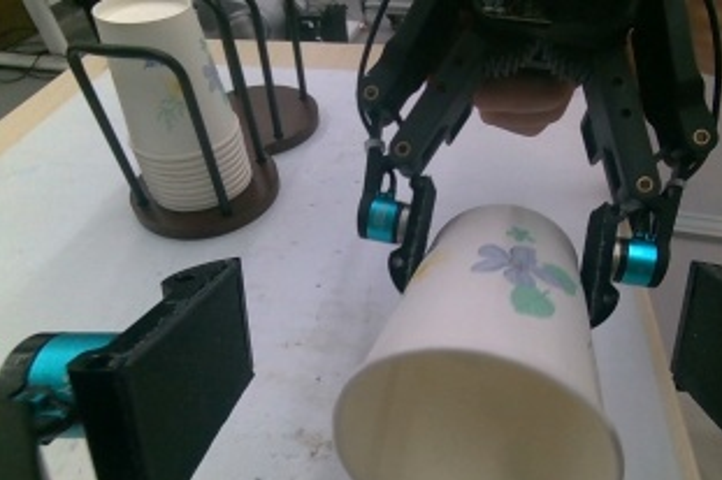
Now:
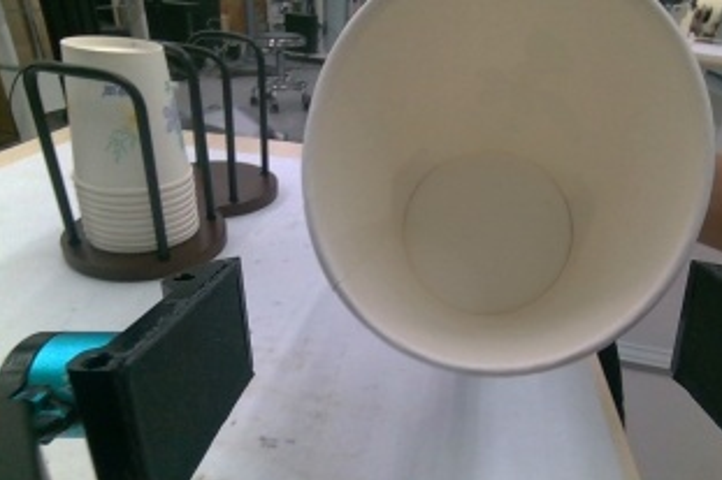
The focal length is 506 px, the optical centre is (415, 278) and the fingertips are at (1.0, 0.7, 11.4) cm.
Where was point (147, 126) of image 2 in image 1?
[191, 92]
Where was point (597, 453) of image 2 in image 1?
[642, 391]
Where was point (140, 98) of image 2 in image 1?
[180, 68]
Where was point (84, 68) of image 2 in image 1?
[123, 48]
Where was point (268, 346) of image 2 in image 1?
[335, 299]
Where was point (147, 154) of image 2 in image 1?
[196, 119]
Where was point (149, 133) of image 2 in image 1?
[195, 99]
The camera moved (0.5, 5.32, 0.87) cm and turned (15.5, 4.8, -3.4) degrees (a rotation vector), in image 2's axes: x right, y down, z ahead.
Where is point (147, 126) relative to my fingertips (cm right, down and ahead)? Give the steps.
Match in image 1: (191, 92)
Lens distortion: small
With the camera's turn undone = (191, 92) rotated by (-15.5, -4.8, 3.4) degrees = (162, 219)
Shift in y = 219 - 126 = 93 px
Pixels from centre = 219 - 278 = -59 px
Depth = (focal length * move down - pixels from centre * move ahead) / shift = (506 * 5.32 - (-59) * 0.87) / 93 = (2691.92 - (-51.33)) / 93 = 2743.25 / 93 = 29.5 cm
Right of the camera ≈ -15.8 cm
Down from the camera ≈ -8.9 cm
From the fingertips = (right, down, depth) - fingertips = (-15.8, -8.9, 29.5) - (1.0, 0.7, 11.4) = (-16.8, -9.6, 18.1) cm
Between the fingers? no
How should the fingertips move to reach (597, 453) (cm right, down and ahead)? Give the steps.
Match in image 1: (642, 391)
Lens distortion: small
With the camera's turn undone = (642, 391) rotated by (-15.5, -4.8, 3.4) degrees = (602, 555)
Shift in y = 555 - 453 = 102 px
Pixels from centre = 555 - 278 = 277 px
Depth = (focal length * move down - pixels from centre * move ahead) / shift = (506 * 5.32 - 277 * 0.87) / 102 = (2691.92 - 240.99) / 102 = 2450.93 / 102 = 24.0 cm
Right of the camera = (x - centre x) * depth / focal length = (597 - 415) * 24.0 / 506 = 8.6 cm
Down from the camera = (y - centre y) * depth / focal length = (453 - 278) * 24.0 / 506 = 8.3 cm
From the fingertips = (right, down, depth) - fingertips = (8.6, 8.3, 24.0) - (1.0, 0.7, 11.4) = (7.6, 7.6, 12.6) cm
Between the fingers? no
